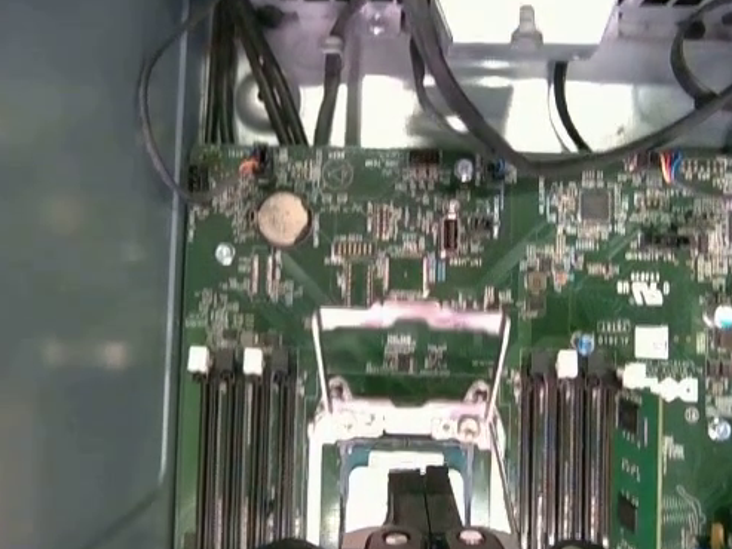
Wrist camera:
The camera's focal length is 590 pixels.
[request] What is the direct line distance between the surface at (x=321, y=195) and the cpu cover @ (x=413, y=318)?
a) 30 mm
b) 61 mm
[reply] b
[request] What is the direct line distance between the surface at (x=478, y=496) and the surface at (x=567, y=107)?
a) 63 mm
b) 101 mm
c) 40 mm
d) 161 mm
[reply] d
[request] What is the direct line distance between the surface at (x=279, y=438) and the surface at (x=449, y=459)?
a) 109 mm
b) 65 mm
[reply] b
[request] What is the direct line distance between the surface at (x=135, y=528) and the surface at (x=135, y=537)?
[reply] 3 mm
[request] How far back from the lens is the cpu cover @ (x=413, y=318)?
a) 140 mm
b) 231 mm
[reply] b
[request] What distance separates the surface at (x=279, y=438) from the camera?
a) 230 mm
b) 63 mm
c) 121 mm
[reply] a
[request] How far into the scene is the surface at (x=135, y=537), counting from the camera?
a) 103 mm
b) 209 mm
[reply] b
